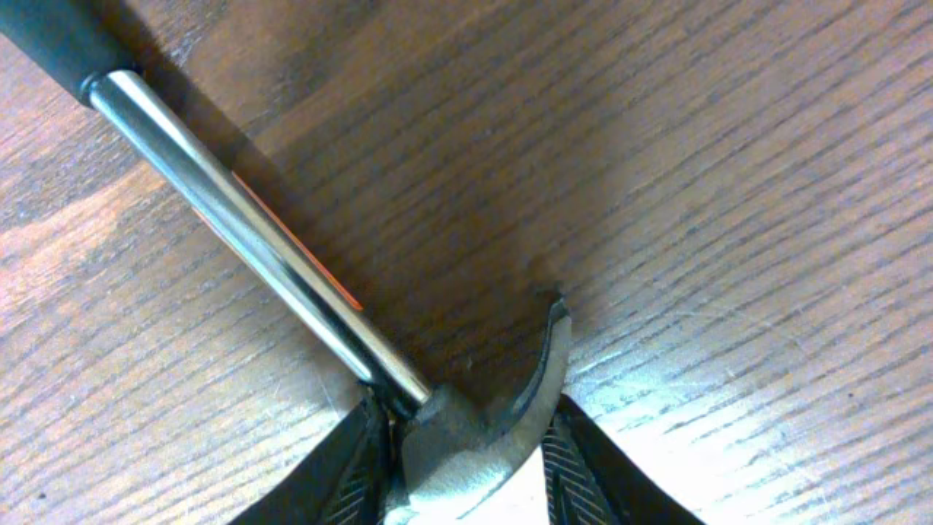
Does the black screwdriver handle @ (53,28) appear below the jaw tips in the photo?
no
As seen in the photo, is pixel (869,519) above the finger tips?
no
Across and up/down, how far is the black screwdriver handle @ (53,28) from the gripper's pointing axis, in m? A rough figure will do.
0.07 metres left; 0.07 metres up
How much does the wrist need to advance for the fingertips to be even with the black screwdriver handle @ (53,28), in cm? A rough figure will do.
~2 centimetres
